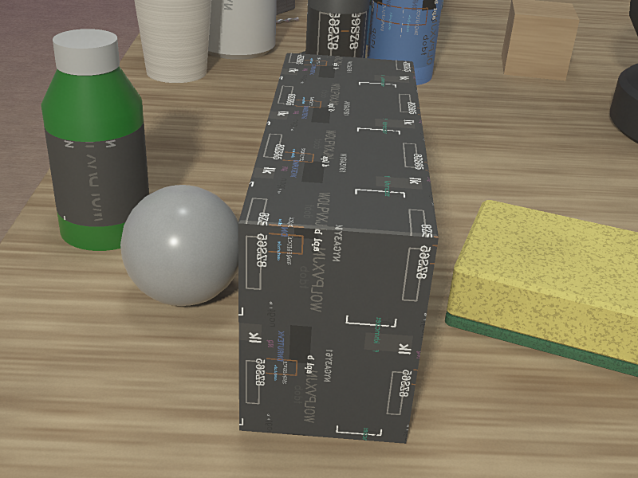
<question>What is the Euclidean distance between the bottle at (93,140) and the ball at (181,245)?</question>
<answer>8.0 centimetres.</answer>
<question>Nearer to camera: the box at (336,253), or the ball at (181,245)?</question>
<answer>The box.</answer>
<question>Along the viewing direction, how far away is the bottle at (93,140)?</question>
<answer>37.3 centimetres.</answer>
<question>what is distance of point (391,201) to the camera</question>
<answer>26.8 centimetres.</answer>
